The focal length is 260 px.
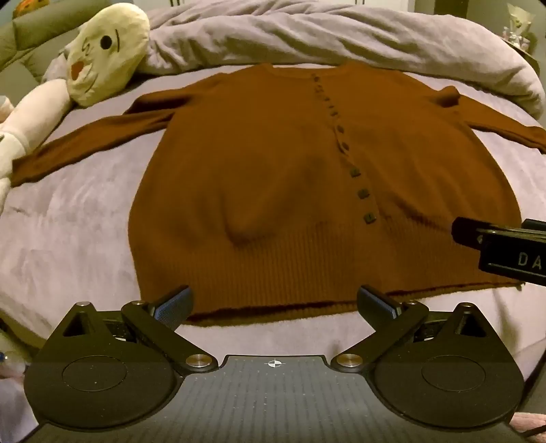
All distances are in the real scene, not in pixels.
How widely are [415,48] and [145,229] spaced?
680 mm

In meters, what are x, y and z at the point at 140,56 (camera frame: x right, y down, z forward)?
(-0.332, -0.420, 0.464)

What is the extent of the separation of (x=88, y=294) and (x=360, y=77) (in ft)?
1.839

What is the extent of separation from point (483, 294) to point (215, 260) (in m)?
0.262

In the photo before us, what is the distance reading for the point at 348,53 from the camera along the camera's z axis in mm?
476

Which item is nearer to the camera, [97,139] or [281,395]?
[281,395]

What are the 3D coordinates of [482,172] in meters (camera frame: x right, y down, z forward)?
(0.277, -0.070, 0.251)

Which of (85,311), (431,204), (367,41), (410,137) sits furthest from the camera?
(367,41)

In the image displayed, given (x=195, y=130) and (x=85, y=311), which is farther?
(x=195, y=130)

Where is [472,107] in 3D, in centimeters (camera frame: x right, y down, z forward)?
(41.8, -24.7, 37.1)

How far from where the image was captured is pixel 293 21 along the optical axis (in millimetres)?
473

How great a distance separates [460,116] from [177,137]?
48.1 centimetres

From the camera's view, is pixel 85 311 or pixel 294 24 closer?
pixel 85 311

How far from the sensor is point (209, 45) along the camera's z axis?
498 millimetres

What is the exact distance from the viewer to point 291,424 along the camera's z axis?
0.041 metres

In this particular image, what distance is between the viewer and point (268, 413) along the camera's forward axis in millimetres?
44

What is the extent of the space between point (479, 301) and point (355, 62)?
52.6 centimetres

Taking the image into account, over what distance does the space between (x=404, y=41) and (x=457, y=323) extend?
662 mm

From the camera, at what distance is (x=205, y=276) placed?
0.205 m

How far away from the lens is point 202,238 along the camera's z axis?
23.0 cm

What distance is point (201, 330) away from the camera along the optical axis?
7.37 inches

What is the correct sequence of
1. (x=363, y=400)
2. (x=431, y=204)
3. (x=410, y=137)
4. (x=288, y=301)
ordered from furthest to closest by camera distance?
1. (x=410, y=137)
2. (x=431, y=204)
3. (x=288, y=301)
4. (x=363, y=400)

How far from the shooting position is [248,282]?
0.202 metres
